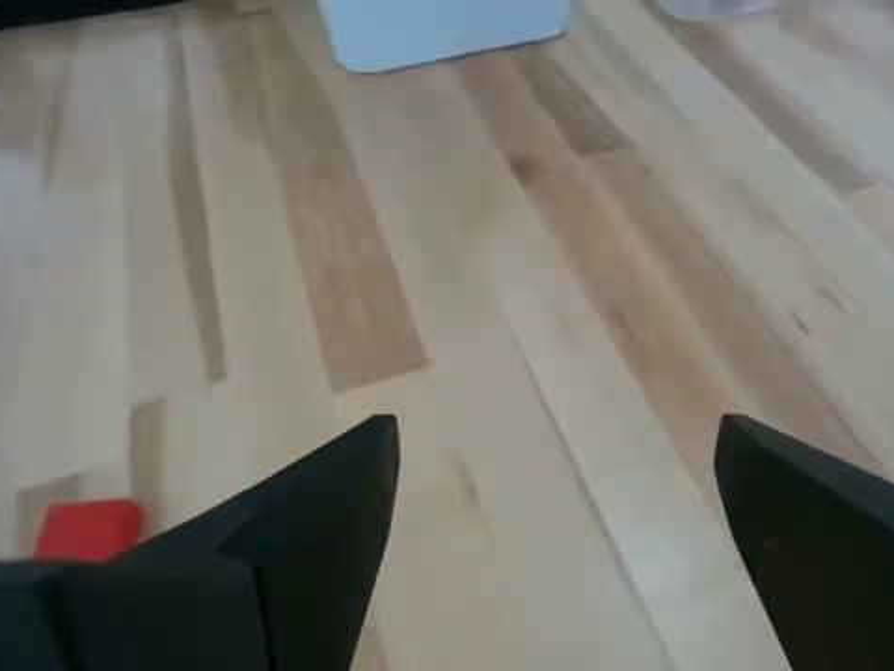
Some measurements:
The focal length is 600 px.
[request] In the tool frame, what's the up-or-down component of the offset to the red block from the tool axis?
[a] 3.6 inches down [b] 3.6 inches up
[reply] a
[request] How far must the end effector move forward until its tips are level with the red block?
[a] 1.8 inches [b] 3.6 inches
[reply] b
[request] Should the hand be moved left or right to match up with the red block?
[a] right [b] left
[reply] b
